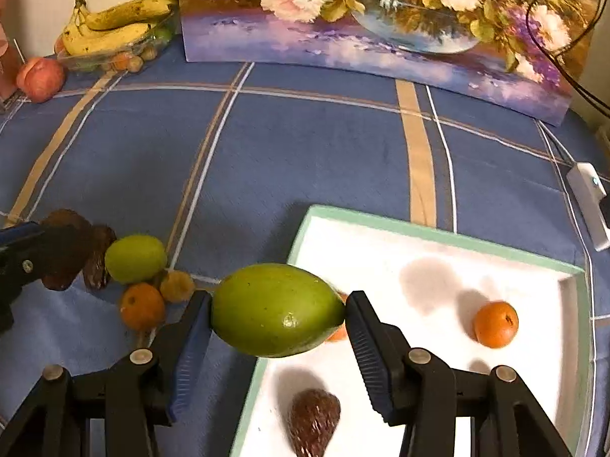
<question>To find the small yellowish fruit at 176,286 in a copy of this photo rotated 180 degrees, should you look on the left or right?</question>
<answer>Right</answer>
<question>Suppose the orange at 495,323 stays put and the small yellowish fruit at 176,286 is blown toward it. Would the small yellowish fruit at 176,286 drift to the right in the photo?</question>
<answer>Yes</answer>
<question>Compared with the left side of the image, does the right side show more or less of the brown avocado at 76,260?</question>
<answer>Less</answer>
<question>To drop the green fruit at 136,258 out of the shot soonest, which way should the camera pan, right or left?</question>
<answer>Right</answer>
